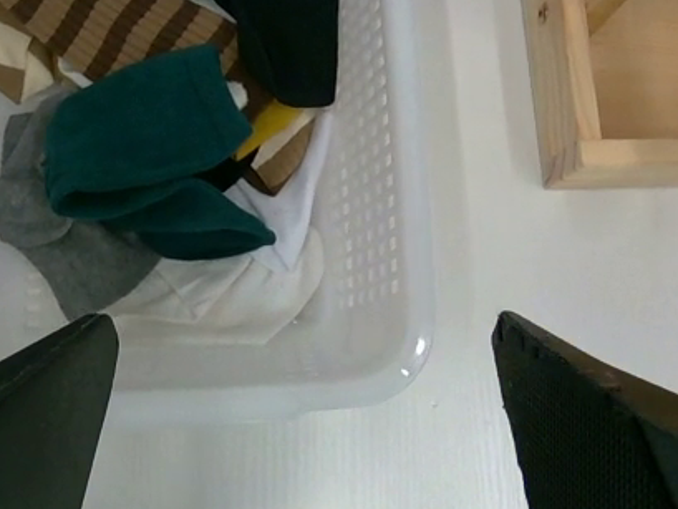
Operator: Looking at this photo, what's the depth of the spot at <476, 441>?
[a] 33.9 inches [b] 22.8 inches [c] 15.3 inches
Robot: c
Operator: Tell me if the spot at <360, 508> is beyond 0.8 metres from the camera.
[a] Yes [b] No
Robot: b
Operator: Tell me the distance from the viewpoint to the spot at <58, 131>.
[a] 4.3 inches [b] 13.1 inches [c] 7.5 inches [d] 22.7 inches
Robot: b
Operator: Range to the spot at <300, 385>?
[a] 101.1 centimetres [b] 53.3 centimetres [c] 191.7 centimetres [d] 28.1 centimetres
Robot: d
